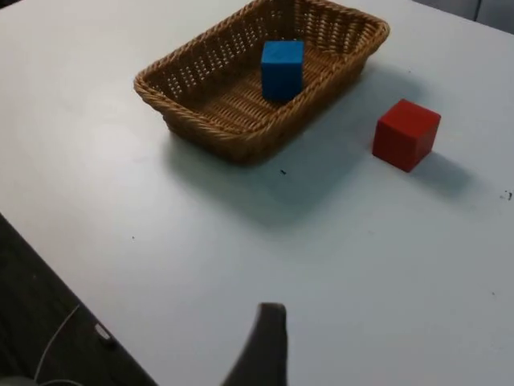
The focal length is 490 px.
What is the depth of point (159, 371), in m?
0.41
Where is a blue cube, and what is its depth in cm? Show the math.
Pixel: (283, 56)
Edges: (282, 41), (282, 100)
Size in pixels = 100 - 41 = 59 px
Real size ~ 7.2 cm
Distance = focal length * real size / size in pixels = 490 * 7.2 / 59 = 59.8 cm
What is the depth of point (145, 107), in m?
0.65
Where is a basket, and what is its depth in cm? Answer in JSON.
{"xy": [204, 86], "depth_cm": 65.1}
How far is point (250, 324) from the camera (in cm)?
43.4
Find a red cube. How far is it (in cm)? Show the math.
Pixel: (405, 132)
Edges: (392, 164), (417, 105)
Size in pixels = sqrt((417 - 392)**2 + (164 - 105)**2) = 64 px
Real size ~ 6.8 cm
Distance = focal length * real size / size in pixels = 490 * 6.8 / 64 = 52.1 cm
